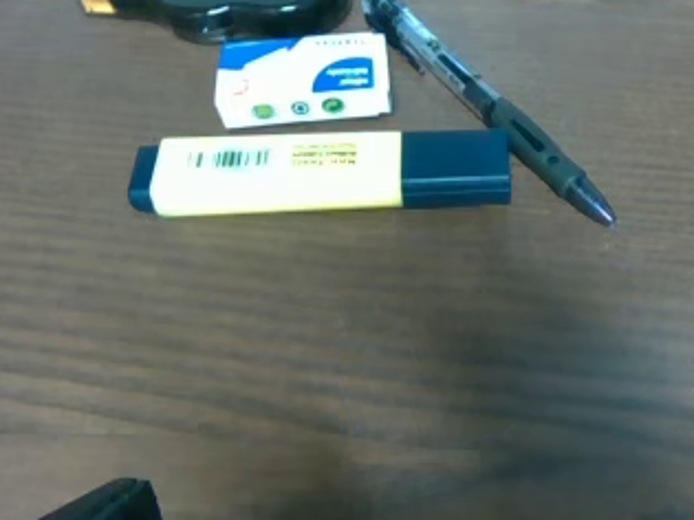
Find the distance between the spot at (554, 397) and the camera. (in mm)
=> 189 mm or so.
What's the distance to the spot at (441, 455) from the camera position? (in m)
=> About 0.186 m from the camera.
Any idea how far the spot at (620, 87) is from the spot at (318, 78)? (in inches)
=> Somewhere around 4.2 in.
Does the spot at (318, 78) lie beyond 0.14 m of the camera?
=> Yes
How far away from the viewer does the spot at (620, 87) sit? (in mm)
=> The spot at (620, 87) sits about 243 mm away.
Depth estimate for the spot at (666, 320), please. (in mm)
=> It's about 195 mm away.
